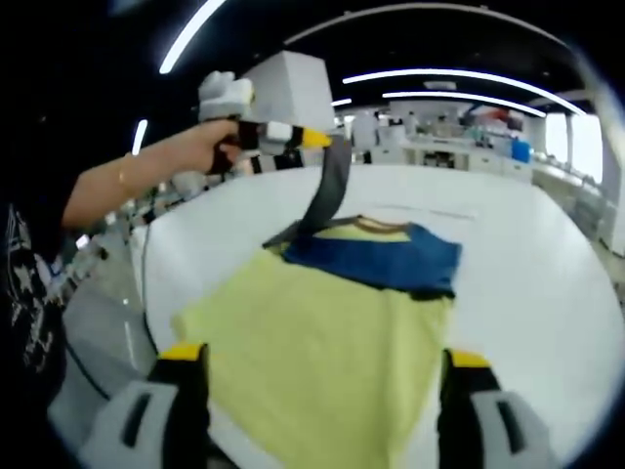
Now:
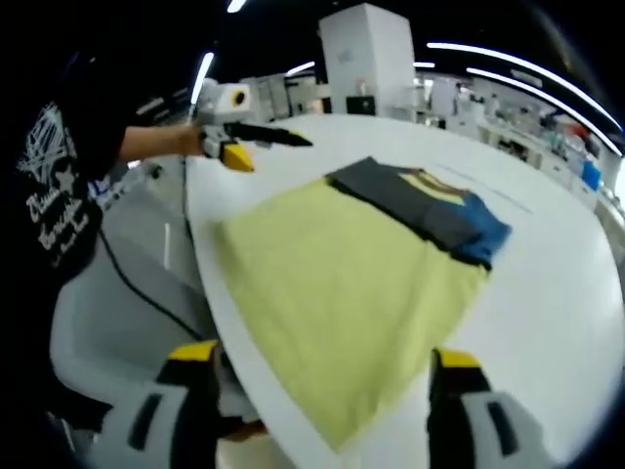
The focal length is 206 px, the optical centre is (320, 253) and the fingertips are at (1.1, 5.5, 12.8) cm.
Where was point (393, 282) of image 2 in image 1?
[362, 344]
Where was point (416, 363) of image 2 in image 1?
[411, 412]
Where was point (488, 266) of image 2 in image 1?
[451, 294]
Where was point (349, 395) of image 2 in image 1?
[357, 459]
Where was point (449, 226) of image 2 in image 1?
[401, 267]
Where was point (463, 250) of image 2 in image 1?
[421, 287]
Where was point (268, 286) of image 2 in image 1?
[239, 377]
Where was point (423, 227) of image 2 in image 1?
[376, 277]
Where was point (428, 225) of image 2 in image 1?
[380, 273]
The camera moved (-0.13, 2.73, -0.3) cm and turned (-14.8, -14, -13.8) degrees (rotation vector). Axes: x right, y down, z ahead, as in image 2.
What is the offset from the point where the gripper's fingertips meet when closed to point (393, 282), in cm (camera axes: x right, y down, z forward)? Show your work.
Same point in image 1: (362, 344)
Lens distortion: too large to triangulate
Depth by eye ≈ 21.0 cm
Right of the camera ≈ 7.7 cm
Down from the camera ≈ 3.2 cm
Offset = (right, down, depth) - fingertips = (7.7, 3.2, 21.0) - (1.1, 5.5, 12.8) = (6.6, -2.3, 8.2) cm
Would closing now pinch that exact spot? no
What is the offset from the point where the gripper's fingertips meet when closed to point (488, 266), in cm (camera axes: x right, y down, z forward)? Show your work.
Same point in image 1: (451, 294)
Lens distortion: too large to triangulate
Depth by eye ≈ 19.0 cm
Right of the camera ≈ 20.5 cm
Down from the camera ≈ 1.6 cm
Offset = (right, down, depth) - fingertips = (20.5, 1.6, 19.0) - (1.1, 5.5, 12.8) = (19.4, -3.9, 6.2) cm
Would closing now pinch that exact spot? no
